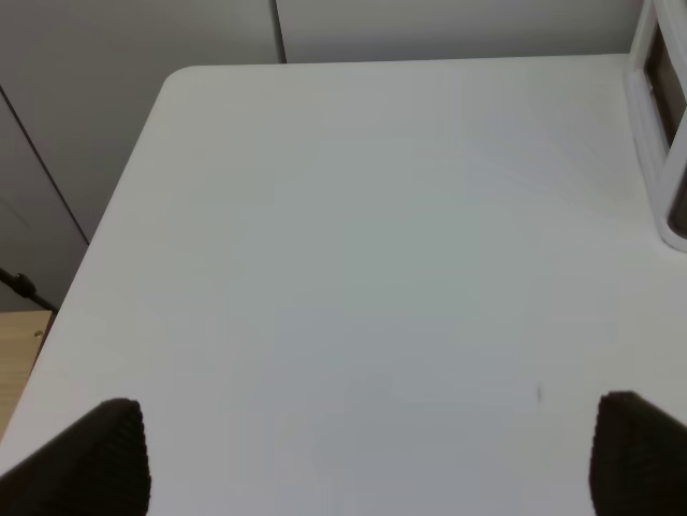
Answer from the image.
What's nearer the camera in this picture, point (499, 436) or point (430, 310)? point (499, 436)
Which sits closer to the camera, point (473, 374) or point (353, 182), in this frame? Pretty sure it's point (473, 374).
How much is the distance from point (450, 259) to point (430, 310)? About 5 cm apart.
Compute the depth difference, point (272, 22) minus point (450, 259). Close to 20 cm.
